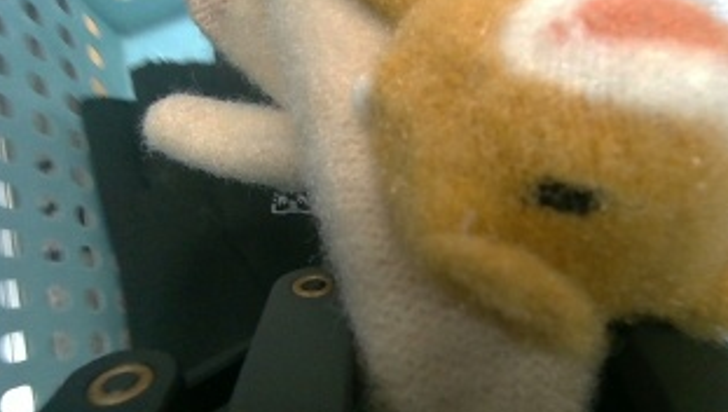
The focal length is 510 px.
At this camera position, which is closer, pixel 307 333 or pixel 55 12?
pixel 307 333

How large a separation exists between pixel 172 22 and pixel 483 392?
234 millimetres

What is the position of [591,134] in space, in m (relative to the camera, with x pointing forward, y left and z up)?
(0.057, -0.027, 0.008)

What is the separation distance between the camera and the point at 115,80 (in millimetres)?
237

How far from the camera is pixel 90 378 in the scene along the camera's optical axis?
6.6 centimetres

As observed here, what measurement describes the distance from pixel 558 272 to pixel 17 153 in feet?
0.57

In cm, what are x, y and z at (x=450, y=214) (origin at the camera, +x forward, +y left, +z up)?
(6.4, -1.1, -0.1)

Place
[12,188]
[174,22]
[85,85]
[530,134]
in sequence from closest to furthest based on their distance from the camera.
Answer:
[530,134] → [12,188] → [85,85] → [174,22]

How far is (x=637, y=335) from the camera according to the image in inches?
2.68

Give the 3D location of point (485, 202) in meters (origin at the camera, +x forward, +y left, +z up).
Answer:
(0.063, -0.015, 0.000)

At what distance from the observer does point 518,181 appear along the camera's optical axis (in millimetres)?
61

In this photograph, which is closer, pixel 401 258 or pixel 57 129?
pixel 401 258

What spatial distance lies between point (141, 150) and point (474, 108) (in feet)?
0.53

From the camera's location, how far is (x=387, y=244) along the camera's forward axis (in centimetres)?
7.1

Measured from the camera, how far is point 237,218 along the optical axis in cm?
17.9

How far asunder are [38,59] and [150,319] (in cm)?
10.2

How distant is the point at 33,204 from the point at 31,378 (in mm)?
55

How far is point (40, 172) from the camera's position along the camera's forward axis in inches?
7.11

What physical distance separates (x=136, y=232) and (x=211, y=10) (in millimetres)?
106

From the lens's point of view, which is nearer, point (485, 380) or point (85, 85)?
point (485, 380)

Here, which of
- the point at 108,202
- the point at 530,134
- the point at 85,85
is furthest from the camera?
the point at 85,85

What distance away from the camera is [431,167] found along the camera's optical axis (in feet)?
0.21

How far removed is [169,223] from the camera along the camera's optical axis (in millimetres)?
183
